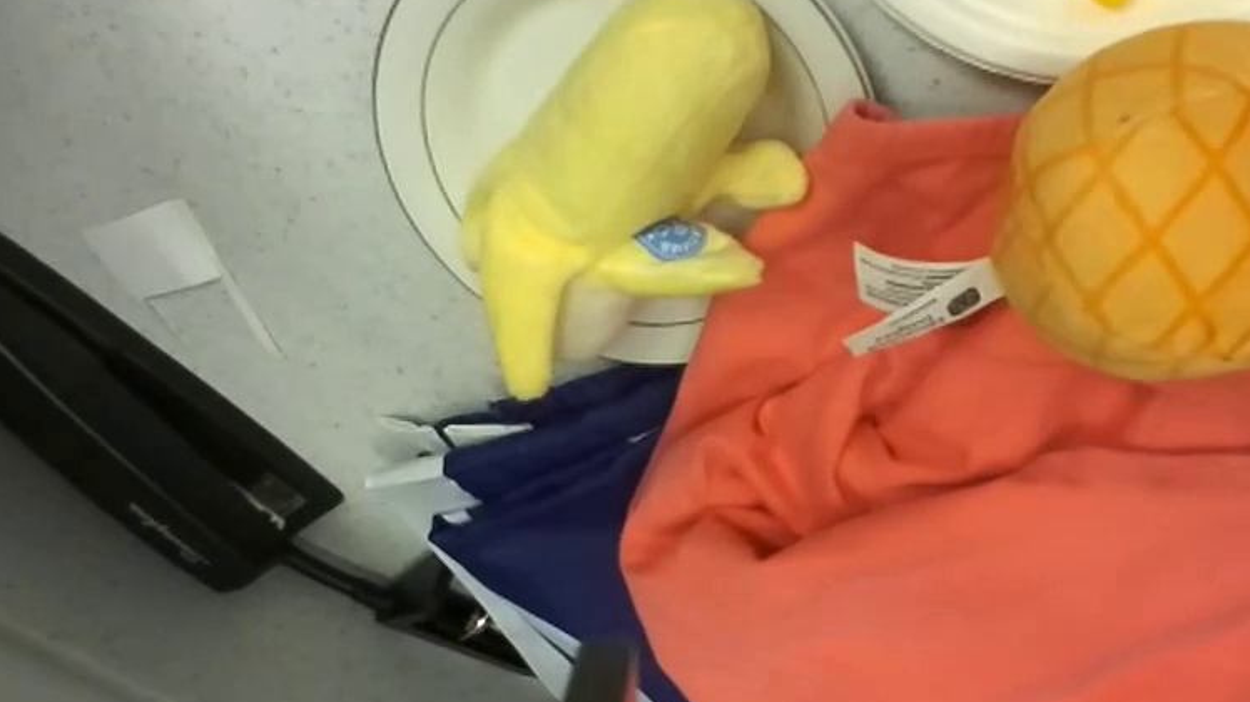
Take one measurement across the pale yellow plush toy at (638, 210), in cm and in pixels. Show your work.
Physical span ≈ 7.2 cm
Edge pixels: (565, 72), (685, 298)
Span in pixels = √((685 − 565)² + (298 − 72)²) = 256 px
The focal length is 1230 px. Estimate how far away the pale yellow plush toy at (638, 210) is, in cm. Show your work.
Distance from the camera = focal length × physical span / span in pixels = 1230 × 7.2 / 256 = 34.6 cm
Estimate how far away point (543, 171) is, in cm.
34.6
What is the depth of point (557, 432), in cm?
45.6
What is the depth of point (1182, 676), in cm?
39.3
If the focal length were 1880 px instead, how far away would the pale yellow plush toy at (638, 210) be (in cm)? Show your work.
Distance from the camera = focal length × physical span / span in pixels = 1880 × 7.2 / 256 = 52.9 cm
